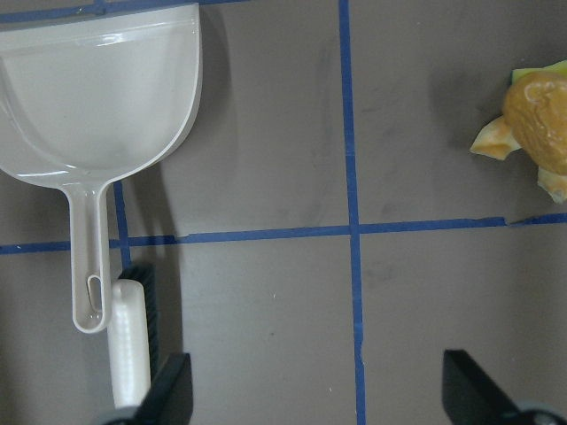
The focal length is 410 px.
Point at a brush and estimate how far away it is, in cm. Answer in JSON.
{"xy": [134, 346], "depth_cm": 38.5}
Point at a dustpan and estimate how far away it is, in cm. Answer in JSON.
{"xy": [98, 98], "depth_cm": 41.7}
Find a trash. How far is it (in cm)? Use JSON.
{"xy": [536, 124], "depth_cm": 33.7}
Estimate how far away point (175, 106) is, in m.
0.41
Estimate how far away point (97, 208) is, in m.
0.37
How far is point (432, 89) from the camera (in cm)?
40.6
